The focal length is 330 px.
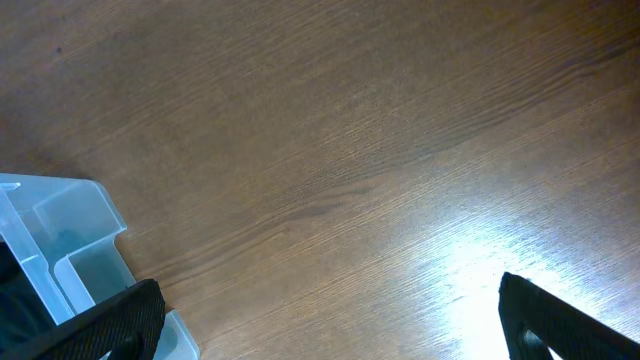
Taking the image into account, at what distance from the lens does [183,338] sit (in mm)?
355

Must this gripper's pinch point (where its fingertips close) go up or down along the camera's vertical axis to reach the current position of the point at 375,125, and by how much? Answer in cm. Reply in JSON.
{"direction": "up", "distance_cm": 9.2}

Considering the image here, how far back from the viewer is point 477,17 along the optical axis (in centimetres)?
34.4

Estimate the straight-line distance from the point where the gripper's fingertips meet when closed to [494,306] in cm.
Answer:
5.0

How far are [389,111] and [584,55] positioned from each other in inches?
8.57

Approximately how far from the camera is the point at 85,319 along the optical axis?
7.5 cm

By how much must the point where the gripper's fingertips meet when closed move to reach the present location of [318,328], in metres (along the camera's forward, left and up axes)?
(0.262, -0.002, -0.130)

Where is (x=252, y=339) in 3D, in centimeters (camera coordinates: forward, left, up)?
(35.7, 7.1, -17.8)

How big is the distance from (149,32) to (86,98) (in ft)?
0.325

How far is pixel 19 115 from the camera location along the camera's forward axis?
34.9cm

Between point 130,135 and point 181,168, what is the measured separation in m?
0.066

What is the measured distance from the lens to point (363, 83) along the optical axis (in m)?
0.346

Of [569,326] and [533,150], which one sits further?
[533,150]

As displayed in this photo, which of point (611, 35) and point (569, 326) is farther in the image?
point (611, 35)

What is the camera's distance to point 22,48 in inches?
13.66

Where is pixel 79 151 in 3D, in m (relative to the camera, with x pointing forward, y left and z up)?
(0.350, 0.259, 0.030)

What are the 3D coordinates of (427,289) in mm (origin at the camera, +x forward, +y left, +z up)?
(354, -121, -121)

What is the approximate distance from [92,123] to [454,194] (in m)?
0.400

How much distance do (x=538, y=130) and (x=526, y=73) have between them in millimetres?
63

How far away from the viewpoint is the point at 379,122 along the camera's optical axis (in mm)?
348

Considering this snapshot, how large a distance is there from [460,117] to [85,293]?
385 millimetres

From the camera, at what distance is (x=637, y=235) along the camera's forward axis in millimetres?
351

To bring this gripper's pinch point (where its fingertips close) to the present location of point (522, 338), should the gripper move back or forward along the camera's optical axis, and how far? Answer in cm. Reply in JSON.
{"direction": "back", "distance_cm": 1.8}

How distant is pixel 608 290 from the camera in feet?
1.160

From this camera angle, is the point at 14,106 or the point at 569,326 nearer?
the point at 569,326
